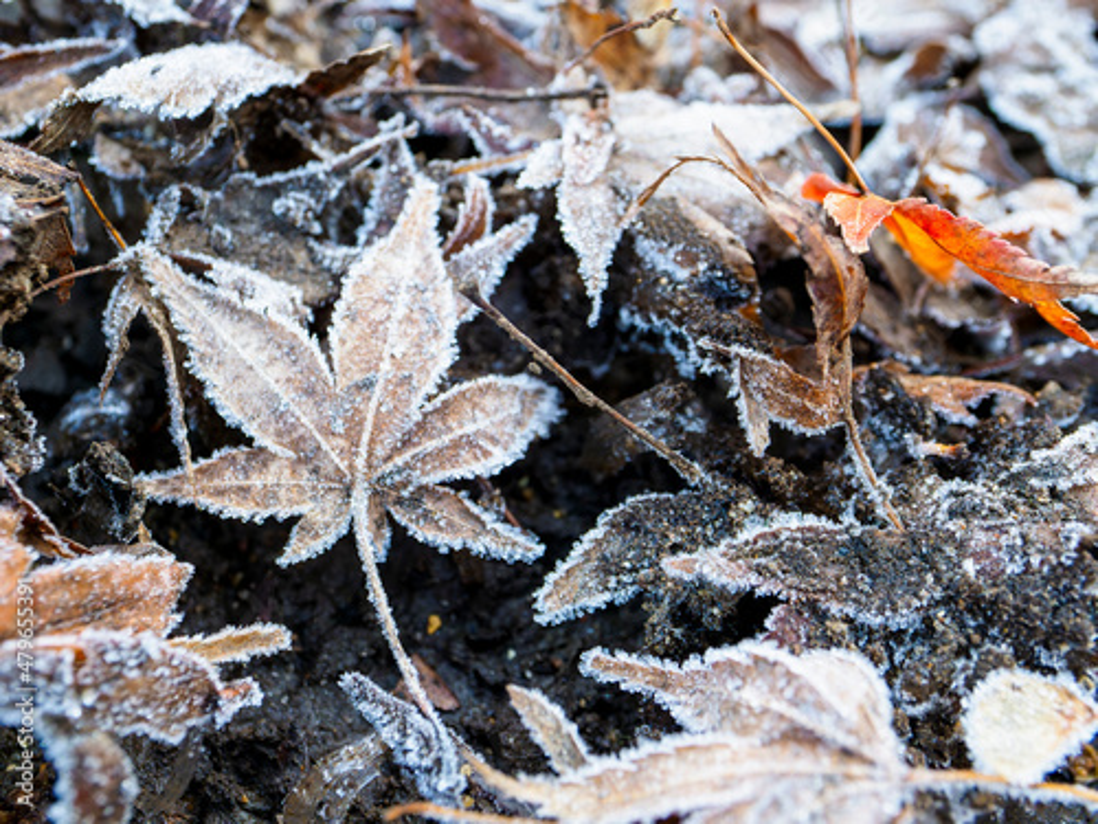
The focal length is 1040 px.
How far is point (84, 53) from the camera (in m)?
0.140
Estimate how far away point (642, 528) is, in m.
0.116
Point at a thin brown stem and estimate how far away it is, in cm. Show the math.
Pixel: (587, 394)
Endpoints: (462, 291), (699, 482)
Size in the image = √((699 - 462)² + (482 - 291)²) = 304 px
Real size ≈ 3.5 cm
Distance from the camera = focal length × real size / size in the image = 1040 × 3.5 / 304 = 12.0 cm
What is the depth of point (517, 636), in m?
0.125
